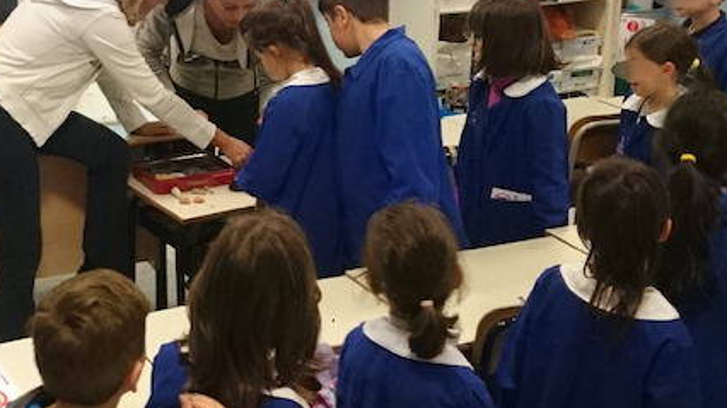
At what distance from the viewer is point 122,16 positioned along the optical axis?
136 inches

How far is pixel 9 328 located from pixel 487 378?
1565 millimetres

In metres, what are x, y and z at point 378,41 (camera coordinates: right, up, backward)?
(0.04, 0.40, -3.06)

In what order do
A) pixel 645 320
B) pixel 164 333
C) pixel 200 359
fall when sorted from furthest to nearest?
pixel 164 333 > pixel 645 320 > pixel 200 359

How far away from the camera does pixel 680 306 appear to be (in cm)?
266

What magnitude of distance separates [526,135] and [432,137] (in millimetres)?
335

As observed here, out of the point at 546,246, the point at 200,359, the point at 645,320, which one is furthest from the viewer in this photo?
the point at 546,246

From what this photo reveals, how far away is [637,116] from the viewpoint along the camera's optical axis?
354cm

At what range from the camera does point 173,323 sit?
9.38 feet

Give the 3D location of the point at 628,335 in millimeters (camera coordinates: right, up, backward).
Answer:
(475, -235, -2277)

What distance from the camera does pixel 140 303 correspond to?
5.79ft

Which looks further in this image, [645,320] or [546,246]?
[546,246]

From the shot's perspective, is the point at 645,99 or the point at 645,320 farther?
the point at 645,99

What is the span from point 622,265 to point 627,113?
4.71 feet

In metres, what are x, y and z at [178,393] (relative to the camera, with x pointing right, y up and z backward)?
(-0.27, -0.27, -1.82)

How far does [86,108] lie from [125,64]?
3.21 ft

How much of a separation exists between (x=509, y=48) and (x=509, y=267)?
0.56 m

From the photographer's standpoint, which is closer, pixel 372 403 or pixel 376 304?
pixel 372 403

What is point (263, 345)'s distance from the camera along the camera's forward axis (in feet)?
6.00

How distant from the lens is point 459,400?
2066mm

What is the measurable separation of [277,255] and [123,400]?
809 mm

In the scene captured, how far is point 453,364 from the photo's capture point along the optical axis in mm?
2088

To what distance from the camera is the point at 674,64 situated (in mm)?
3333
